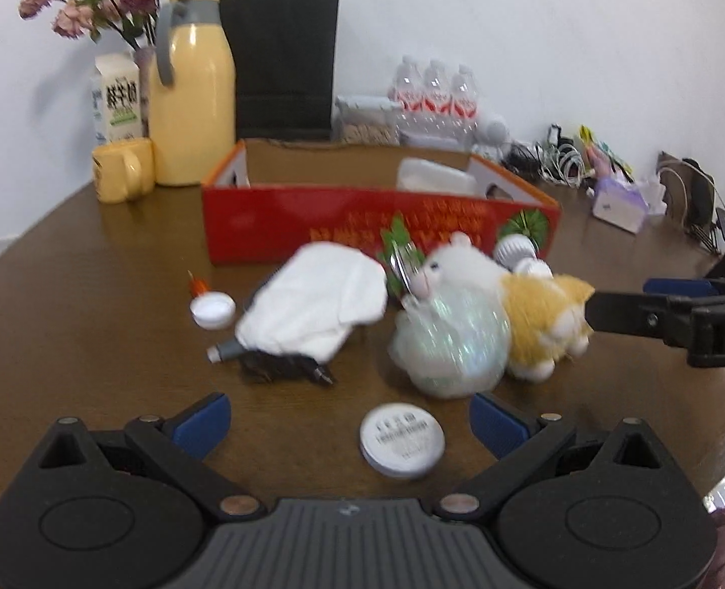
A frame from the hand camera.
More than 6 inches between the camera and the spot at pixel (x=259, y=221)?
Yes.
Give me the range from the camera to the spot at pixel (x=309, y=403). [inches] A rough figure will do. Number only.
8
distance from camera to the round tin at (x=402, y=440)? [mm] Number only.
168
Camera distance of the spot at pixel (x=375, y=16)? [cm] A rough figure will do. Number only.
62
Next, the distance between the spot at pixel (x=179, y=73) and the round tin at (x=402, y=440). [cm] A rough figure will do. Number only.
52
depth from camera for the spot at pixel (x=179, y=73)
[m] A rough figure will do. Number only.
0.41
